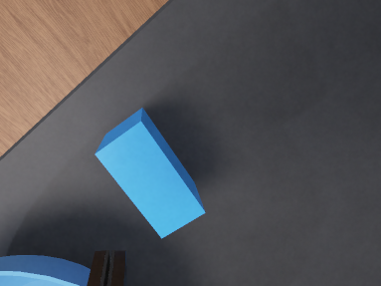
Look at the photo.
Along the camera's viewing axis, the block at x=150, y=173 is 16.1 cm out.
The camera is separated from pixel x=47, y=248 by 21.3 cm.
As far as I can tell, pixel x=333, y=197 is 23.1 cm from the camera.
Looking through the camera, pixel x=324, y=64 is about 20.7 cm away.
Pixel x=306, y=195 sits 22.8 cm from the camera.
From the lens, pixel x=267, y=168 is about 21.9 cm away.
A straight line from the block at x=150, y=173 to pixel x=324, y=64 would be 12.4 cm long.
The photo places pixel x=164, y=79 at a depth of 19.6 cm.
